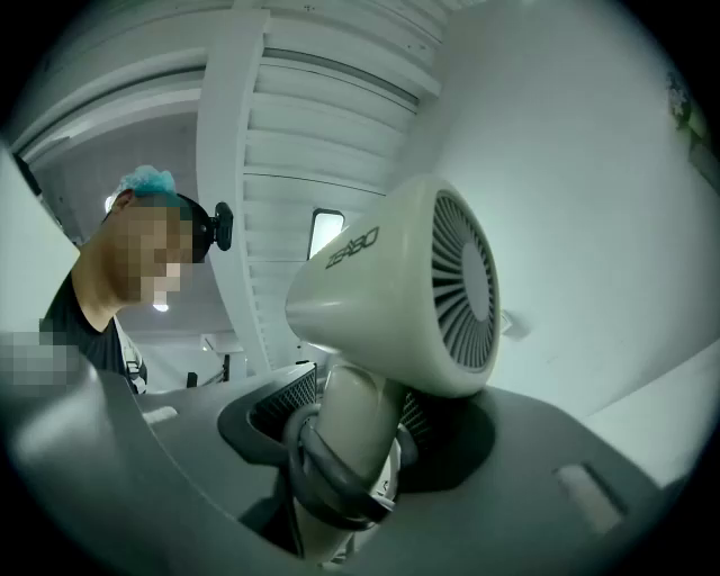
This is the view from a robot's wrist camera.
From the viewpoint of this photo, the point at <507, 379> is 56 centimeters away.
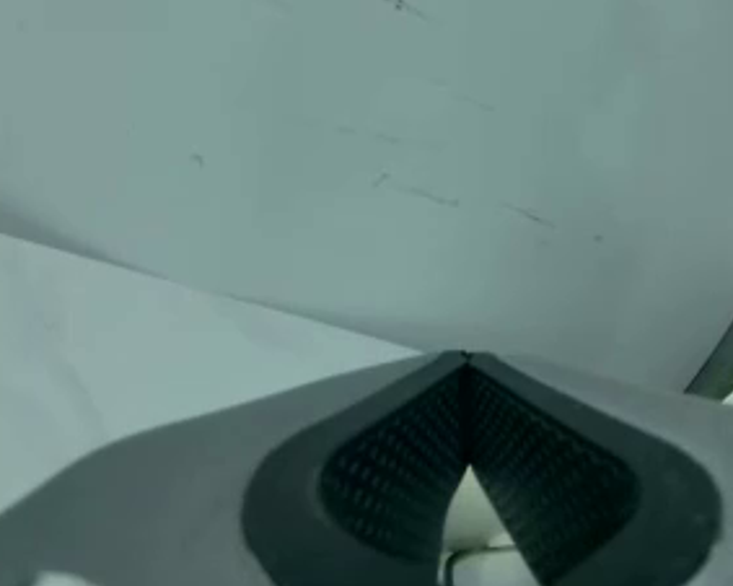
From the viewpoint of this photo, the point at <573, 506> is 7 centimeters away.
